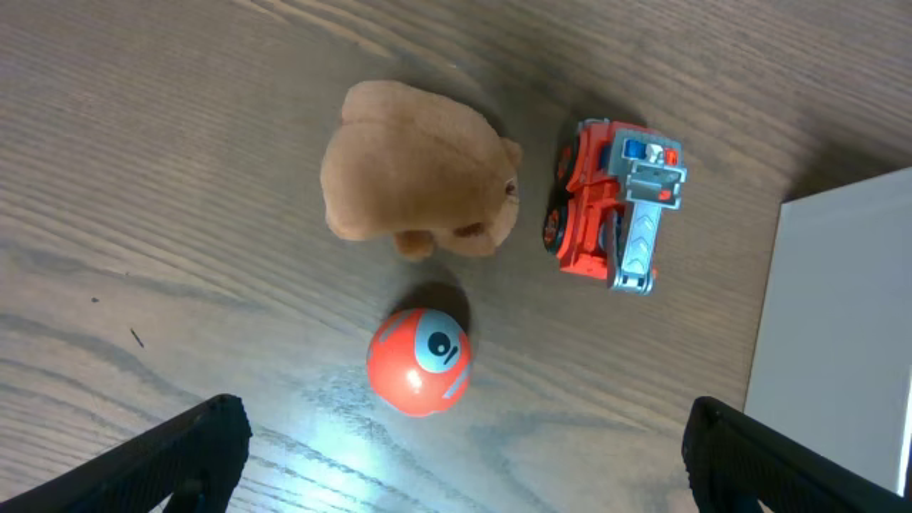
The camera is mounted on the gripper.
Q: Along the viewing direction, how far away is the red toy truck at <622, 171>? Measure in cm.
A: ~23.6cm
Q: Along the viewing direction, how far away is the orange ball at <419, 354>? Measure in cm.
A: ~23.5cm
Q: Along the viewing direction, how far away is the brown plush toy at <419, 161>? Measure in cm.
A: ~21.3cm
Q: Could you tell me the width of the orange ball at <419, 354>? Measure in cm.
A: ~5.5cm
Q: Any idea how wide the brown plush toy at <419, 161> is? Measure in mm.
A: ~101mm
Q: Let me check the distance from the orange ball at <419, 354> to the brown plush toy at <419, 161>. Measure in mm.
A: ~95mm
